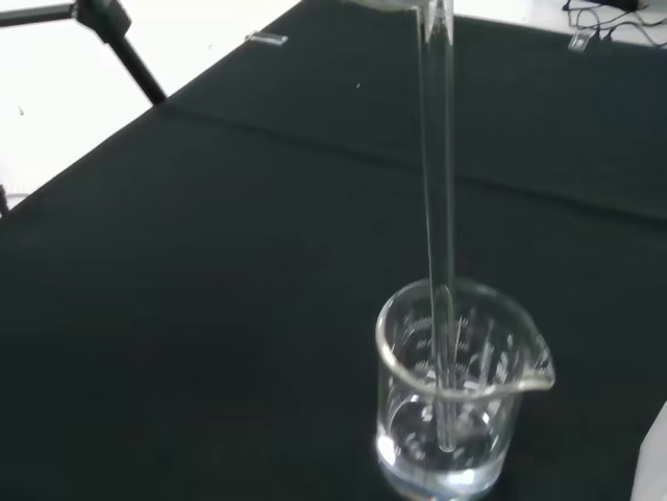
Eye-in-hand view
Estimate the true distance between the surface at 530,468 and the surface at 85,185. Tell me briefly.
Roughly 0.396 m in a straight line.

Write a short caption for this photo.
Clear rod in a beaker

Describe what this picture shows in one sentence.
A clear rod-like object stands upright in a spouted glass beaker on a dark surface, with a bright white area and some dark cables in the background.

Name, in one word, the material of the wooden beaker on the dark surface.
Glass

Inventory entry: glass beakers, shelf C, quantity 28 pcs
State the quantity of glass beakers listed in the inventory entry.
28 pcs

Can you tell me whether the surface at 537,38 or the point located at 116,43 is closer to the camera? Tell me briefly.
Pretty sure it's the point located at 116,43.

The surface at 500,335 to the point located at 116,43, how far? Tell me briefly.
Approximately 0.484 m.

